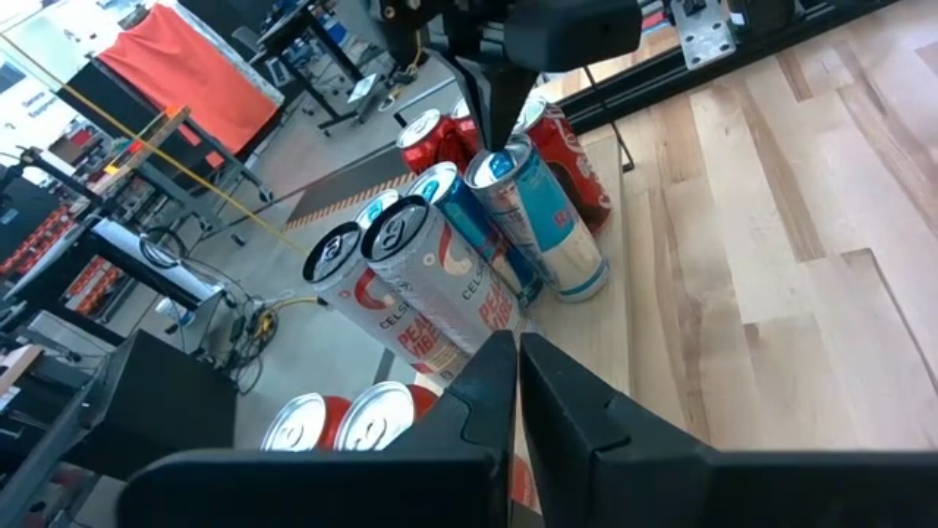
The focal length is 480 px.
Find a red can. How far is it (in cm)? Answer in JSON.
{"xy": [543, 119], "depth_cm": 35.1}
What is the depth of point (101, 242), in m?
2.74
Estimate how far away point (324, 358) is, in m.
2.23
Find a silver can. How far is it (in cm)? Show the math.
Location: (418, 254)
Edge pixels: (417, 307), (473, 251)
Span in the image = sqrt((473 - 417)^2 + (307 - 251)^2) = 79 px
True span ≈ 5.1 cm
Depth = focal length * true span / span in the image = 480 * 5.1 / 79 = 31.0 cm
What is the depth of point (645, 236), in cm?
44.5
